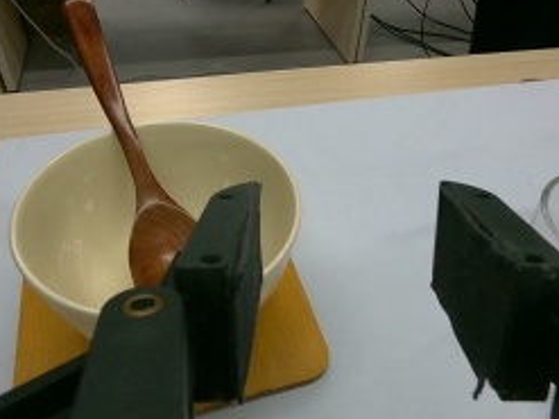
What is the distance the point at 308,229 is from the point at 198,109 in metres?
0.181

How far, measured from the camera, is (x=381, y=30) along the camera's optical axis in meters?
2.082

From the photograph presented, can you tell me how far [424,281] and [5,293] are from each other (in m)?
0.226

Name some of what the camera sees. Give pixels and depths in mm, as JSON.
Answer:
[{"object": "cream bowl", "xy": [73, 220], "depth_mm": 244}, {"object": "brown wooden spoon", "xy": [114, 84], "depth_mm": 253}, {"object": "orange coaster", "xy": [295, 340], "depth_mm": 244}]

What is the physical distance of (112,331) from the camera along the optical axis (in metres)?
0.065

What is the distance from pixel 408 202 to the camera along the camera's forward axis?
325 millimetres

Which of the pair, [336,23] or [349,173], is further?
[336,23]

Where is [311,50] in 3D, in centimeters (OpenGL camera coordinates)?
(12.8, 63.3, -193.0)

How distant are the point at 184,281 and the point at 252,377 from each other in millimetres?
171

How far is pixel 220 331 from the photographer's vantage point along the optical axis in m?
0.075

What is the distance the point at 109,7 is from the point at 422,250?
7.147ft

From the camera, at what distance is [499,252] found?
7.5 cm

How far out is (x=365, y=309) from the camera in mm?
264

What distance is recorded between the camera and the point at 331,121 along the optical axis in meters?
0.392

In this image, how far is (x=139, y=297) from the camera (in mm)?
72

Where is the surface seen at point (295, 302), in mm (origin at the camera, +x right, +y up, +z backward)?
(9, -49, -261)

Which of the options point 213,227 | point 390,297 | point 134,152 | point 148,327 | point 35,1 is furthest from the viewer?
point 35,1

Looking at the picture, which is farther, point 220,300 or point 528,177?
point 528,177
